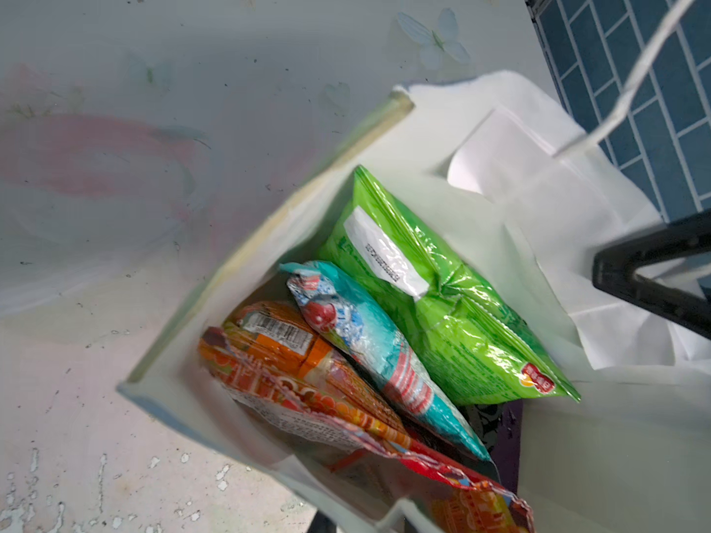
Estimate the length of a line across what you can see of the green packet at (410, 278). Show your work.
Actual size ~ 12.9 cm
Endpoints: (344, 209), (523, 397)
Apparent size = sqrt((523 - 344)**2 + (397 - 209)**2) = 260 px
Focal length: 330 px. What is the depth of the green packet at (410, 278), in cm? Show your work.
Depth = focal length * actual size / apparent size = 330 * 12.9 / 260 = 16.4 cm
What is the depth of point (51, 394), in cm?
26.5
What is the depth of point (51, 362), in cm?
26.8
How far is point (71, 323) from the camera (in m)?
0.276
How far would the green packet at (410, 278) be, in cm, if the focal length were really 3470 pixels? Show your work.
Depth = focal length * actual size / apparent size = 3470 * 12.9 / 260 = 172.2 cm
